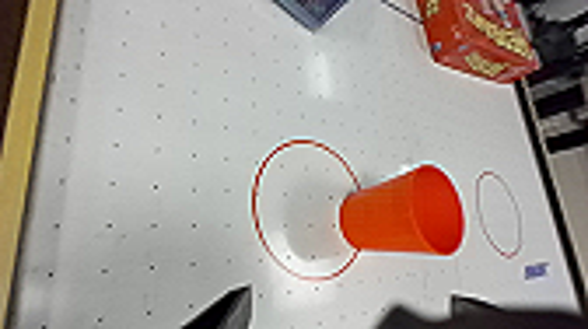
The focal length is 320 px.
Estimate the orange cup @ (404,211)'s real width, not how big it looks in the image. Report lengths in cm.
5.7

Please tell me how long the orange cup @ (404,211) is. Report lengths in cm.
10.0

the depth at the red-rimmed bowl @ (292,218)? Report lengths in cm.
26.7

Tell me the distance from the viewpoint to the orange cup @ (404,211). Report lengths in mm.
231

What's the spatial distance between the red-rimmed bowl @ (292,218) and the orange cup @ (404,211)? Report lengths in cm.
9.0

